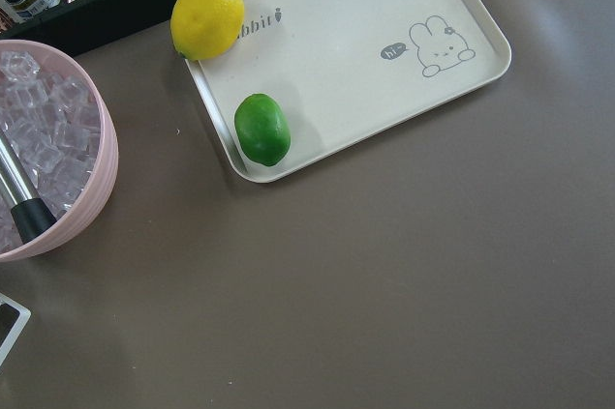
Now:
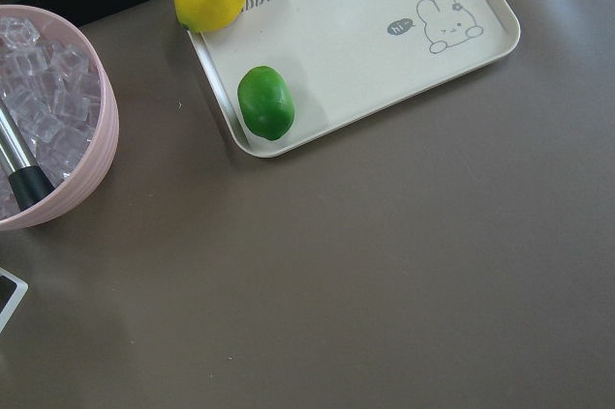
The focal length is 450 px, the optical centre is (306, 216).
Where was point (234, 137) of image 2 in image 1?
[232, 163]
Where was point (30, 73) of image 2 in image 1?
[31, 104]
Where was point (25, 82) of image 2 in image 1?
[26, 114]
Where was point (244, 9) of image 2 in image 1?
[240, 36]
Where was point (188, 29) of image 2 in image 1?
[185, 58]
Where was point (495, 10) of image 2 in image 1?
[486, 33]
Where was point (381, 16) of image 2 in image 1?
[374, 41]
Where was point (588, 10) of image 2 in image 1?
[578, 31]
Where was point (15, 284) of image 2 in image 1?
[17, 312]
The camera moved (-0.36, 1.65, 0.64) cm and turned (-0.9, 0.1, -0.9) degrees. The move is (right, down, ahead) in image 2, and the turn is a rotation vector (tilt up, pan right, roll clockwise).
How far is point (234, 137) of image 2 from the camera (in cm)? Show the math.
In image 1: (232, 163)
Lens distortion: small
Corrected for the turn = (232, 163) rotated by (0.9, -0.1, 0.9) degrees = (232, 155)
Disparity in y = 155 - 137 = 18 px
Pixels from centre = 155 - 216 = -61 px
Depth = (focal length * move down - pixels from centre * move ahead) / disparity = (450 * 1.65 - (-61) * 0.64) / 18 = (742.5 - (-39.04)) / 18 = 781.54 / 18 = 43.4 cm
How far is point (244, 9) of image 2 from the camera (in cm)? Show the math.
In image 1: (240, 36)
Lens distortion: small
Corrected for the turn = (240, 36) rotated by (0.9, -0.1, 0.9) degrees = (242, 27)
Disparity in y = 27 - 9 = 18 px
Pixels from centre = 27 - 216 = -189 px
Depth = (focal length * move down - pixels from centre * move ahead) / disparity = (450 * 1.65 - (-189) * 0.64) / 18 = (742.5 - (-120.96)) / 18 = 863.46 / 18 = 48.0 cm
